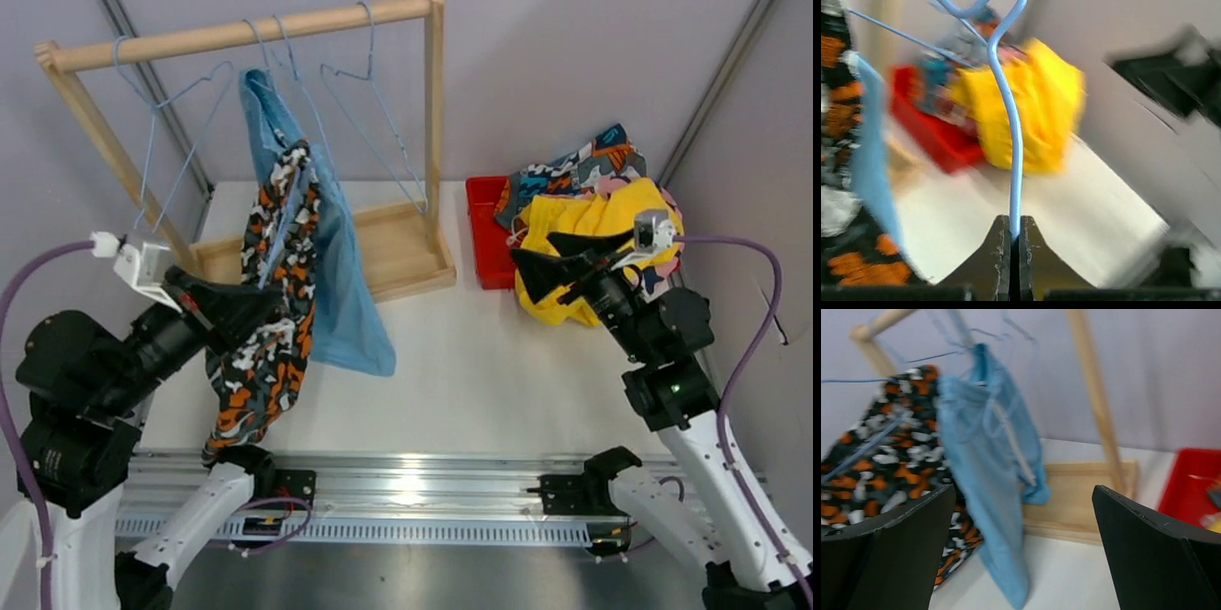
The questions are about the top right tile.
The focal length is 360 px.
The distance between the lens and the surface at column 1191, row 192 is 0.914 meters.
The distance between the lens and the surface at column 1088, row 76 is 1.045 meters.
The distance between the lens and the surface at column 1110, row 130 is 1.041 meters.
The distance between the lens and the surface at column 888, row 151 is 0.712 meters.
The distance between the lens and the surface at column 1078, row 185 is 0.878 meters.
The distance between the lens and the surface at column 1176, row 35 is 0.853 meters.
